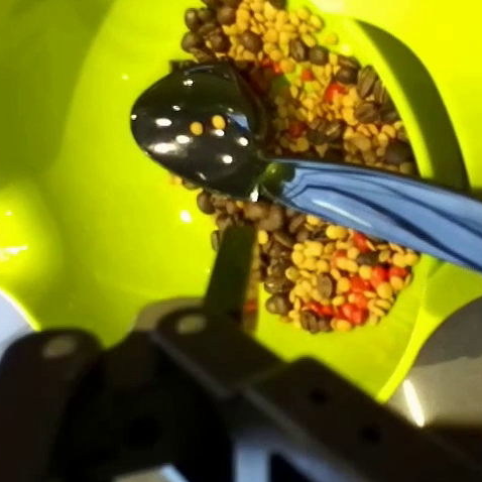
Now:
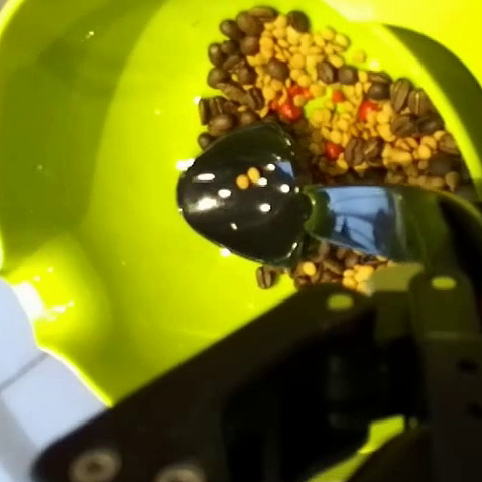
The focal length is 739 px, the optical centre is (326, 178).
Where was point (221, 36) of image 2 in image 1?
[199, 3]
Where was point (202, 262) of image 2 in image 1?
[158, 222]
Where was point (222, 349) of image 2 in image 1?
on the gripper
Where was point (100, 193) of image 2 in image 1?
[69, 151]
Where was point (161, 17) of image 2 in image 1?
out of view
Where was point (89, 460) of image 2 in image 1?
on the gripper
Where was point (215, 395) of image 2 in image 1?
on the gripper
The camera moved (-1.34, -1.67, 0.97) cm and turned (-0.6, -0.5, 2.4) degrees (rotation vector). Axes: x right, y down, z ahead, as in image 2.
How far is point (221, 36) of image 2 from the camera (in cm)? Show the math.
In image 1: (199, 3)
Lens distortion: small
With the camera's turn undone = (199, 3) rotated by (0.6, 0.5, -2.4) degrees = (198, 0)
Shift in y = 0 - 36 = -36 px
Pixels from centre = 0 - 178 = -178 px
Depth = (focal length × move down - pixels from centre × move ahead) / shift = (739 × (-1.67) - (-178) × 0.97) / (-36) = (-1234.13 - (-172.66)) / (-36) = -1061.47 / (-36) = 29.5 cm
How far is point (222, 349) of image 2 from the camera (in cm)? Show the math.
In image 1: it moves with the camera, so can't triangulate
Estimated depth ≈ 10.7 cm
